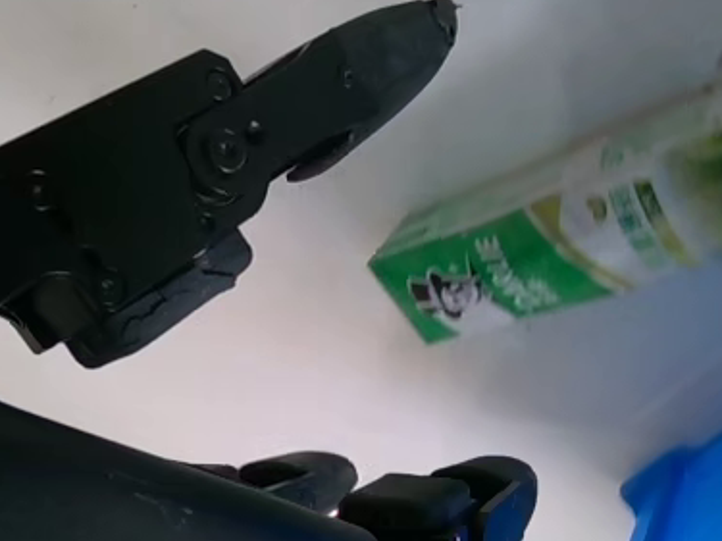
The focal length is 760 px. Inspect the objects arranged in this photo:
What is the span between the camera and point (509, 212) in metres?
0.193

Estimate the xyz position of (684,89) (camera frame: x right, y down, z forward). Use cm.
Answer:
(8.0, -4.4, 19.4)

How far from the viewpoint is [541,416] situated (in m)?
0.281

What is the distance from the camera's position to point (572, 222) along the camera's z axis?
183 mm

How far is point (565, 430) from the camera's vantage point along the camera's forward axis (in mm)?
280

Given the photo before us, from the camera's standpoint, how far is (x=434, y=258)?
0.706 feet

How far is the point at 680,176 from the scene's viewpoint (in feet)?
0.549

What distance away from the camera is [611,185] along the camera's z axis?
17.6 centimetres

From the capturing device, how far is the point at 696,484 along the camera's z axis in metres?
0.236

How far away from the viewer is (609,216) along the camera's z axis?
177 mm
